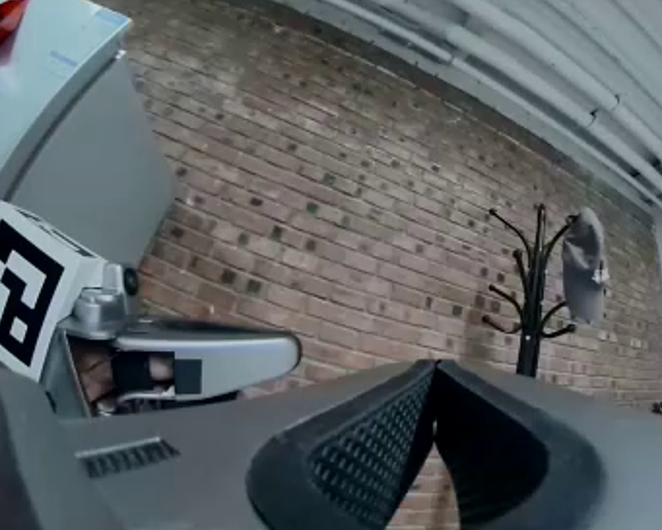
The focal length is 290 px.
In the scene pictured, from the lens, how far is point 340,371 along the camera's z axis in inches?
34.41

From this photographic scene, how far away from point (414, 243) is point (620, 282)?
1288 mm

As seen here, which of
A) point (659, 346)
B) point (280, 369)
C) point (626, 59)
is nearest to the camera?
point (280, 369)

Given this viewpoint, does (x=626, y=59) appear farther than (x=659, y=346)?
No

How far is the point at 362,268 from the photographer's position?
0.942 metres

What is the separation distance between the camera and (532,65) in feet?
3.264

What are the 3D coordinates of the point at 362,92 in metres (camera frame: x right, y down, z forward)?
(0.090, -0.704, 1.092)

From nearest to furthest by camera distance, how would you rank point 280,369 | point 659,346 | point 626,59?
point 280,369 → point 626,59 → point 659,346

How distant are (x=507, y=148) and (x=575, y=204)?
518 mm

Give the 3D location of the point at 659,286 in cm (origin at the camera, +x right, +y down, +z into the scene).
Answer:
(209.3, 27.0, 117.0)

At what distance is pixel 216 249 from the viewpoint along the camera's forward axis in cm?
89.9

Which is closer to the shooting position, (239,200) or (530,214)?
(239,200)

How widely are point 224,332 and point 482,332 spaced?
987 millimetres

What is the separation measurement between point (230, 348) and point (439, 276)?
0.902 metres

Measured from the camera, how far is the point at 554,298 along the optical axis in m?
1.027

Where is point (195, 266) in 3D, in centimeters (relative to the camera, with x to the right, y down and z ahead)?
(-39.0, 1.3, 88.2)

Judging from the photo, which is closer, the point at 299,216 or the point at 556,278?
the point at 299,216

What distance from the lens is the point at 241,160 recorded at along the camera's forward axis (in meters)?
0.965

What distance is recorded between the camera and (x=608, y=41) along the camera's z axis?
0.772m

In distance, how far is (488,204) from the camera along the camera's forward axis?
1067 millimetres

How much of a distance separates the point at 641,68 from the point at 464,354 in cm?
184.3

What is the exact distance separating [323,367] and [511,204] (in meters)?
0.988

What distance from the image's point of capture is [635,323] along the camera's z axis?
1079mm
